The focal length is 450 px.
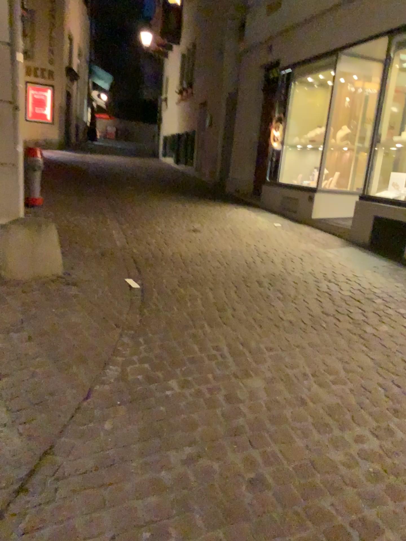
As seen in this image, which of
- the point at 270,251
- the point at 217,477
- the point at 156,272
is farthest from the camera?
the point at 270,251

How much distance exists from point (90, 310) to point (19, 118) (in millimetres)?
1654

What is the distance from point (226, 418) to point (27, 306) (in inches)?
67.6

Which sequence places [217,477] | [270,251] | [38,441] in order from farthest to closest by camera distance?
1. [270,251]
2. [38,441]
3. [217,477]

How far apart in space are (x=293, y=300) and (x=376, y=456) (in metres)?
1.74

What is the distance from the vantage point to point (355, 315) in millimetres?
3268

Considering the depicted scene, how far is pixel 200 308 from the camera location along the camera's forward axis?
3314 millimetres

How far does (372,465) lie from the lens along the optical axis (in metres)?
1.81

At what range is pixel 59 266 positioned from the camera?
12.0 feet

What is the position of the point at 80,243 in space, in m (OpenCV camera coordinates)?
(-1.25, -0.22, 4.63)

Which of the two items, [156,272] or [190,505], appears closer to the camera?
[190,505]

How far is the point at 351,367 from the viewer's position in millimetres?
2537

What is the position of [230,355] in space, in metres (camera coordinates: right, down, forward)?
(0.17, 0.54, 2.68)

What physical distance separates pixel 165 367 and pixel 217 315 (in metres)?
0.78

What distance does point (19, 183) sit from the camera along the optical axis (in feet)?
12.0

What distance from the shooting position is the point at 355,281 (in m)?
4.02

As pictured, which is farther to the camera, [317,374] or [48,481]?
[317,374]

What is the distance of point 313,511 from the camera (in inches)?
61.9

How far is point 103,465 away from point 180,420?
402mm

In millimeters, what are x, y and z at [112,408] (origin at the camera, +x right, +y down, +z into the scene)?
(-437, 695, 2180)

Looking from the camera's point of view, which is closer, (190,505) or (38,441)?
(190,505)

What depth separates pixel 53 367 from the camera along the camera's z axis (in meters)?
2.47

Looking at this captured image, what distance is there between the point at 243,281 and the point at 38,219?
180 cm
